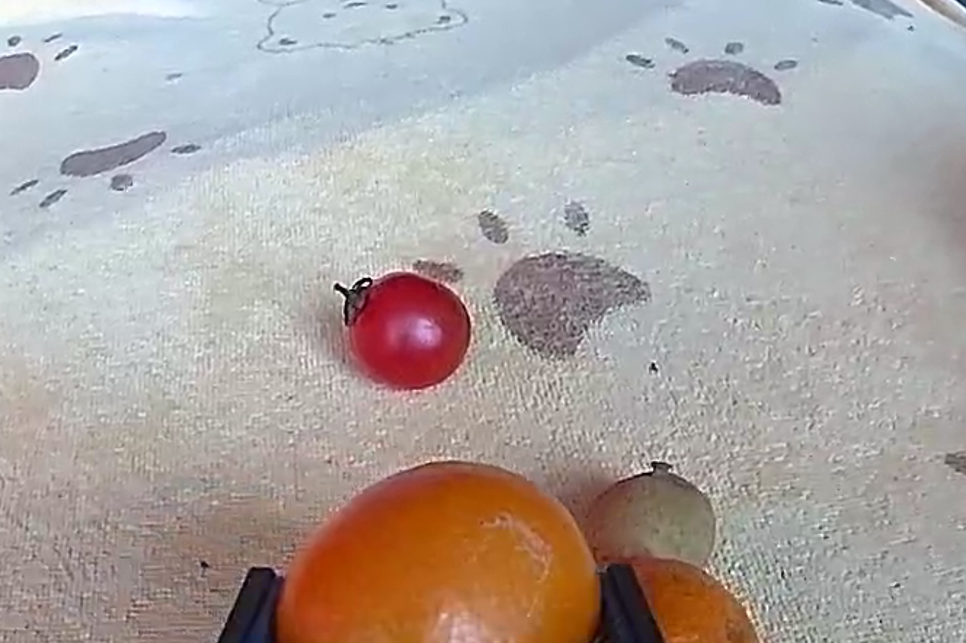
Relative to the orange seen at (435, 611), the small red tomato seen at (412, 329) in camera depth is farther.
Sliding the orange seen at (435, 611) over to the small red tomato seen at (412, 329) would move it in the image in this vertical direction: up.
